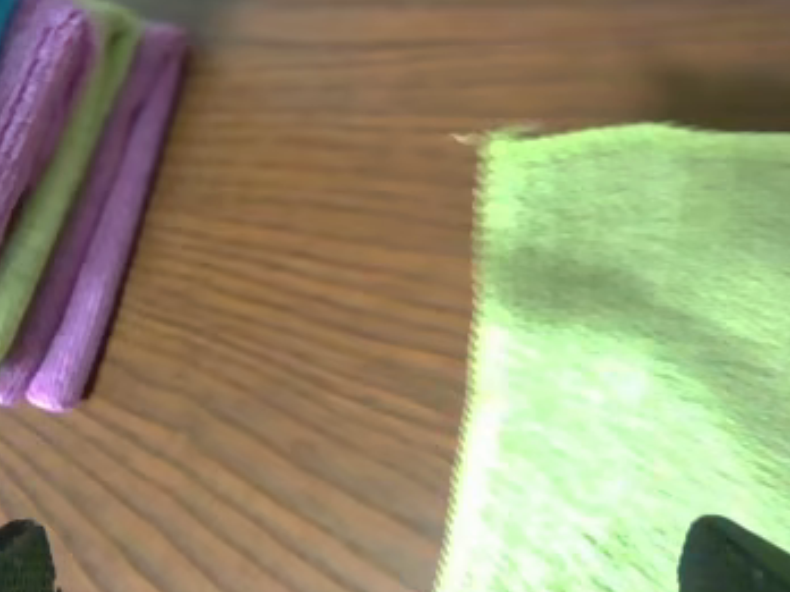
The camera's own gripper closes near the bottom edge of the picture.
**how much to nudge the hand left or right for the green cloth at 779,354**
7.6 centimeters right.

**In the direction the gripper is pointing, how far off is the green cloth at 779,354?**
4.4 centimeters forward.

